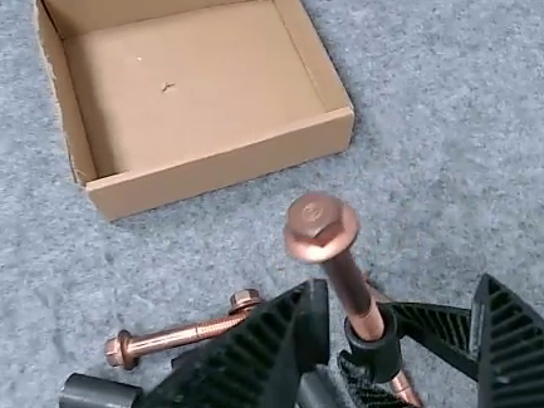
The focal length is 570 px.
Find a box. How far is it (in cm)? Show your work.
Location: (216, 165)
Edge pixels: (58, 106), (321, 40)
Apparent span = √((321 - 58)² + (106 - 40)²) = 271 px
True span ≈ 16.6 cm
Depth = focal length · true span / apparent span = 570 · 16.6 / 271 = 34.9 cm
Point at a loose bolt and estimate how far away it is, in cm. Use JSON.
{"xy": [171, 340], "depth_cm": 30.6}
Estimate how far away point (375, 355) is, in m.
0.208
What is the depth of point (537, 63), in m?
0.429
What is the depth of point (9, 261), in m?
0.337
